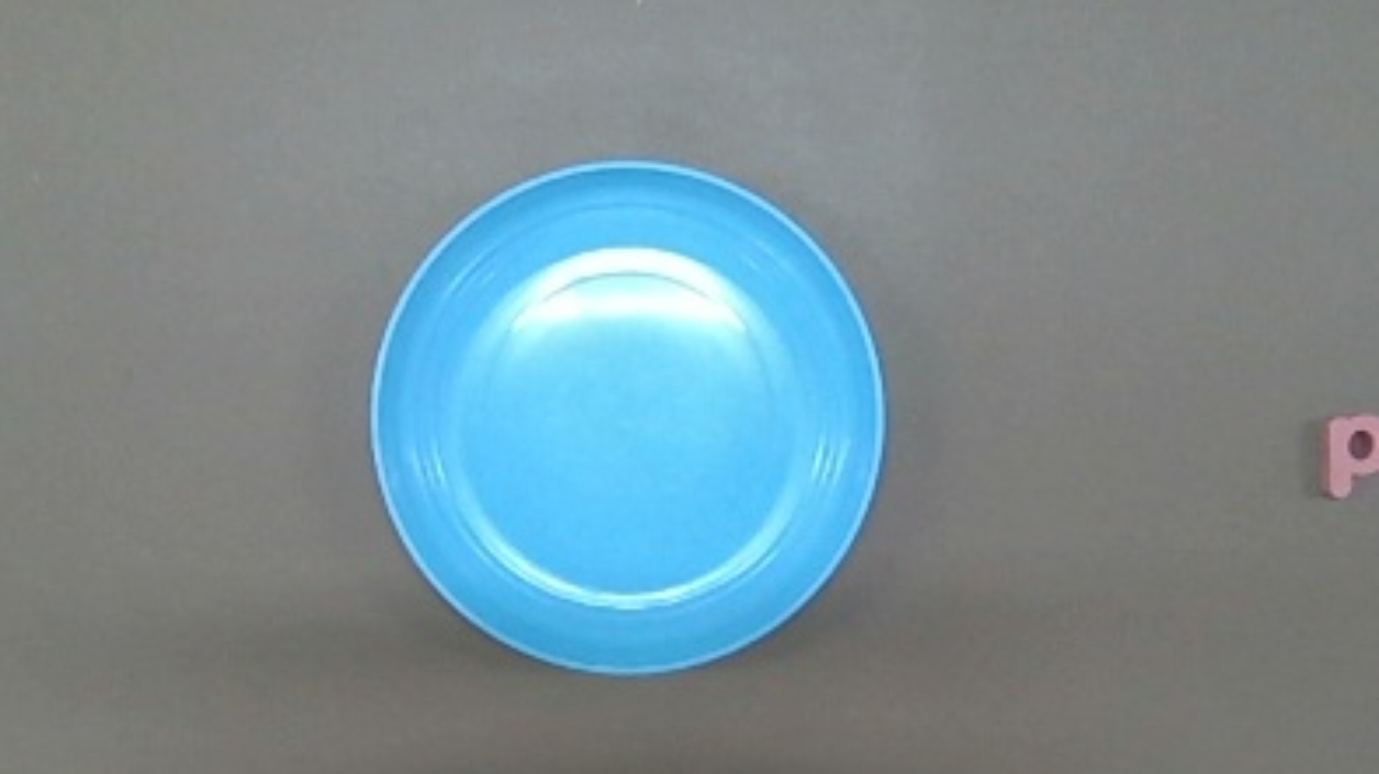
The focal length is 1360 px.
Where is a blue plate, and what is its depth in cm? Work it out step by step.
Position in the image: (631, 390)
Edges: (630, 162), (630, 670)
Size in the image = 670 - 162 = 508 px
Physical size ≈ 19.6 cm
Depth = focal length × physical size / size in the image = 1360 × 19.6 / 508 = 52.5 cm
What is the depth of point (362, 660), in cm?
55.9
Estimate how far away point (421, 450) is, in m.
0.532
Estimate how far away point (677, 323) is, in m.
0.533
